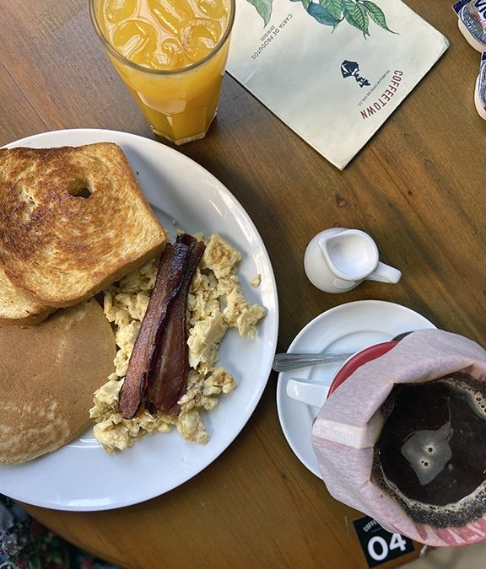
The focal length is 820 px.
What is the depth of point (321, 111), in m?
0.606
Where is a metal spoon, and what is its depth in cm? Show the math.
Location: (312, 358)
Edge pixels: (272, 367), (410, 333)
Apparent size = sqrt((410 - 272)**2 + (367 - 333)**2) = 142 px
Physical size ~ 10.0 cm
Distance from the camera = focal length * physical size / apparent size = 820 * 10.0 / 142 = 57.7 cm
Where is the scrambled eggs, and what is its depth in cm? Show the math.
Location: (202, 343)
Edge pixels: (111, 451), (233, 247)
Apparent size = sqrt((233 - 111)**2 + (451 - 247)**2) = 238 px
Physical size ~ 16.8 cm
Distance from the camera = focal length * physical size / apparent size = 820 * 16.8 / 238 = 57.9 cm
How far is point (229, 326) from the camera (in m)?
0.587
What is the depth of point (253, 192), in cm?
60.7
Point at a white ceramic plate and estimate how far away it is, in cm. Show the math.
Location: (336, 339)
Edge pixels: (282, 428), (380, 300)
Apparent size = sqrt((380 - 282)**2 + (428 - 300)**2) = 161 px
Physical size ~ 11.5 cm
Distance from the camera = focal length * physical size / apparent size = 820 * 11.5 / 161 = 58.6 cm
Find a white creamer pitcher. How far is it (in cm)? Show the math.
Location: (345, 260)
Edge pixels: (304, 255), (400, 271)
Apparent size = sqrt((400 - 304)**2 + (271 - 255)**2) = 97 px
Physical size ~ 6.7 cm
Distance from the camera = focal length * physical size / apparent size = 820 * 6.7 / 97 = 56.6 cm
